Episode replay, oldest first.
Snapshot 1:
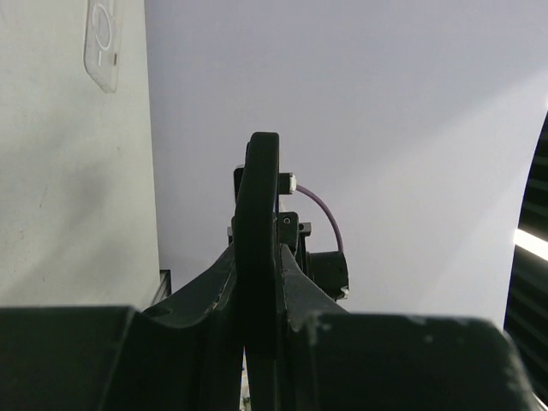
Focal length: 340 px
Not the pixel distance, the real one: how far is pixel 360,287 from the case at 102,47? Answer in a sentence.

Between pixel 360,287 and the case at 102,47, the distance is 30.0 inches.

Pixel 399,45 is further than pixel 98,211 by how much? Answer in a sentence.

From the viewpoint, pixel 399,45 is farther than pixel 98,211 by approximately 11.2 inches.

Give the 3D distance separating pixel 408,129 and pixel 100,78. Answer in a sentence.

From pixel 408,129 to pixel 100,78 it is 25.1 inches.

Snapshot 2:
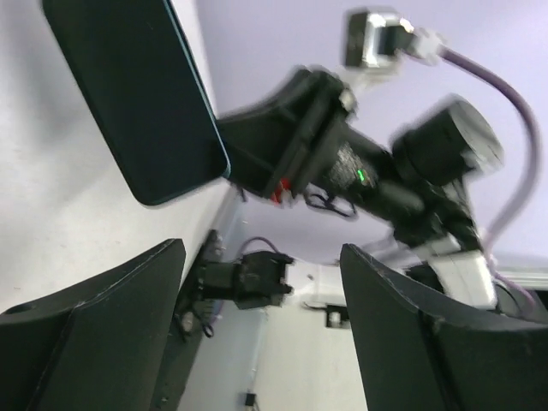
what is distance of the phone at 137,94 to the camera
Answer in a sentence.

The phone at 137,94 appears at a camera distance of 8.6 inches.

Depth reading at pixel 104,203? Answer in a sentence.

Pixel 104,203 has a depth from the camera of 13.0 inches.

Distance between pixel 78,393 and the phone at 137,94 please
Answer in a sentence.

The direct distance between pixel 78,393 and the phone at 137,94 works out to 7.5 inches.

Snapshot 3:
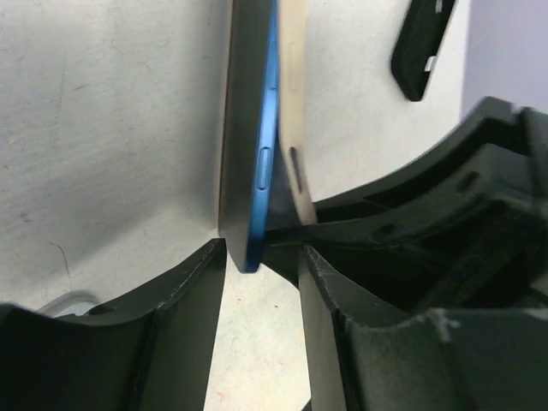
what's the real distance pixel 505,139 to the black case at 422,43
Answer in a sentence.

The direct distance between pixel 505,139 and the black case at 422,43 works out to 11.9 inches.

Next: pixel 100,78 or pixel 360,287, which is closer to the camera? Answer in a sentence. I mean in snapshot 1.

Out of pixel 100,78 and pixel 360,287, closest to the camera is pixel 100,78.

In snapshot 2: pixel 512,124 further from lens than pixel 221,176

yep

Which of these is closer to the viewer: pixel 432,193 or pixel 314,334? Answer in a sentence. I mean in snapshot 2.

Of pixel 432,193 and pixel 314,334, the lower depth value goes to pixel 432,193.

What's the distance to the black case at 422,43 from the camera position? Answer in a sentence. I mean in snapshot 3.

From the look of it, the black case at 422,43 is 14.0 inches from the camera.

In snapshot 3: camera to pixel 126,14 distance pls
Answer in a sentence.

From the lens, pixel 126,14 is about 5.9 inches away.

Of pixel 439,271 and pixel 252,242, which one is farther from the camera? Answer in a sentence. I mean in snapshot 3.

Ranking pixel 252,242 and pixel 439,271 by depth, the farther comes out as pixel 252,242.

